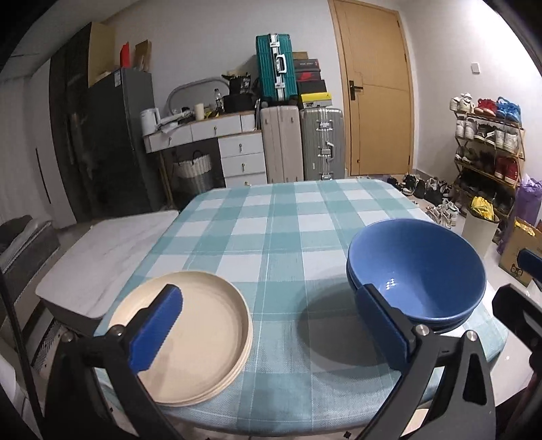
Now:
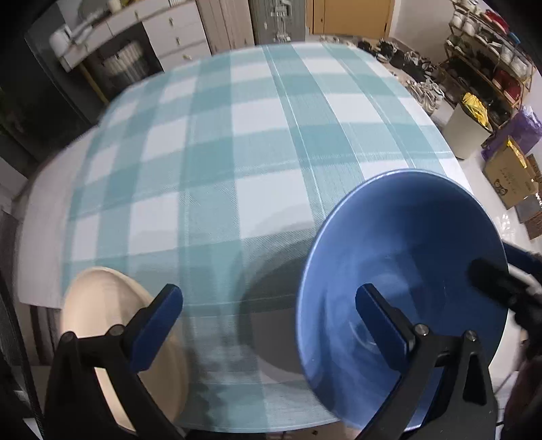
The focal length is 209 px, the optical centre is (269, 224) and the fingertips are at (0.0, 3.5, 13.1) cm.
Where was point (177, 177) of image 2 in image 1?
[260, 247]
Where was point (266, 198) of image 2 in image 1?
[321, 262]
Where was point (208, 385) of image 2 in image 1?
[263, 373]
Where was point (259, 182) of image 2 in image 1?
[317, 254]
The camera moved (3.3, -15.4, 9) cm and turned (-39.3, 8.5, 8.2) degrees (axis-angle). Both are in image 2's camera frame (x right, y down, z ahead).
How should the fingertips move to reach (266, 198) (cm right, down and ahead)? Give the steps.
Same point in image 1: (321, 262)
Lens distortion: small
Corrected for the turn = (321, 262) rotated by (39.3, -8.5, -8.2) degrees = (287, 103)
Shift in y = 103 - 198 = -95 px
Pixels from centre = 103 - 224 = -121 px
Depth = (focal length * move down - pixels from centre * move ahead) / shift = (209 * (-15.4) - (-121) * 9) / (-95) = (-3218.6 - (-1089)) / (-95) = -2129.6 / (-95) = 22.4 cm
Right of the camera = (x - centre x) * depth / focal length = (266 - 269) * 22.4 / 209 = -0.3 cm
Down from the camera = (y - centre y) * depth / focal length = (198 - 224) * 22.4 / 209 = -2.8 cm
From the fingertips = (right, down, depth) - fingertips = (-0.3, -2.8, 22.4) - (0.0, 3.5, 13.1) = (-0.3, -6.3, 9.3) cm
Between the fingers? no
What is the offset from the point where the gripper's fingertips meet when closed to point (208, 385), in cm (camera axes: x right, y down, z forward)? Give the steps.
Same point in image 1: (263, 373)
Lens distortion: too large to triangulate
Depth ≈ 16.2 cm
Right of the camera ≈ -6.3 cm
Down from the camera ≈ 16.7 cm
From the fingertips = (right, down, depth) - fingertips = (-6.3, 16.7, 16.2) - (0.0, 3.5, 13.1) = (-6.3, 13.2, 3.1) cm
Between the fingers? no
